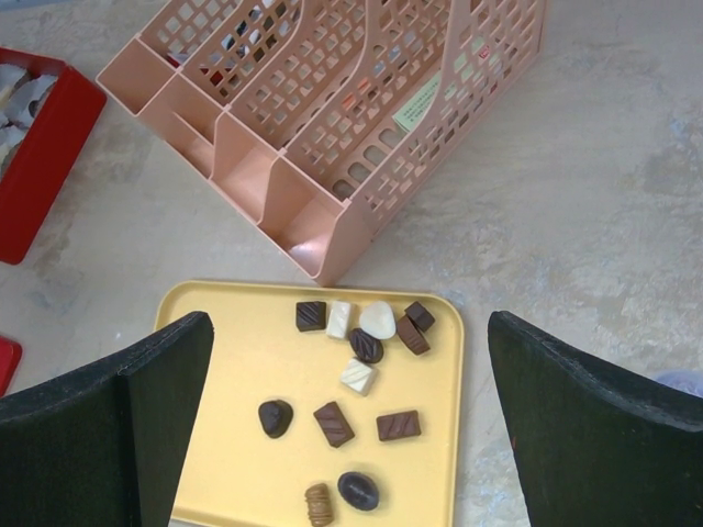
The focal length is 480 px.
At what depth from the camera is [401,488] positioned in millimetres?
390

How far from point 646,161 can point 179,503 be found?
52.3 centimetres

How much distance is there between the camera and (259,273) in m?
0.484

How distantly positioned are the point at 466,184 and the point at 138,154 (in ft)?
1.272

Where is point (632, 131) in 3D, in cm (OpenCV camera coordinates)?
(25.3, -11.9, 42.7)

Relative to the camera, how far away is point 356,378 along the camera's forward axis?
1.350ft

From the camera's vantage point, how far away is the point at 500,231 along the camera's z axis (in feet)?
1.419

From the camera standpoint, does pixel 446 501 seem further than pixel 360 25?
No

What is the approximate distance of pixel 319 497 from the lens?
15.41 inches

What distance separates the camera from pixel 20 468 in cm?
6.3

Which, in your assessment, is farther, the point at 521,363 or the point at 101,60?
the point at 101,60

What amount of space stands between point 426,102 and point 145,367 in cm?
37.6

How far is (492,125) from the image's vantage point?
464mm

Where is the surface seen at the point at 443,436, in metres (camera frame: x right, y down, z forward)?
(0.076, 0.144, 0.393)

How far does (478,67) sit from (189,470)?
44.3 cm

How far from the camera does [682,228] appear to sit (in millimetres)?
393

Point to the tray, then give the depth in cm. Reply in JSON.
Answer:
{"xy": [232, 440], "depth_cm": 44.0}

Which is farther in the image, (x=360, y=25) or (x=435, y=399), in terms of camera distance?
(x=360, y=25)
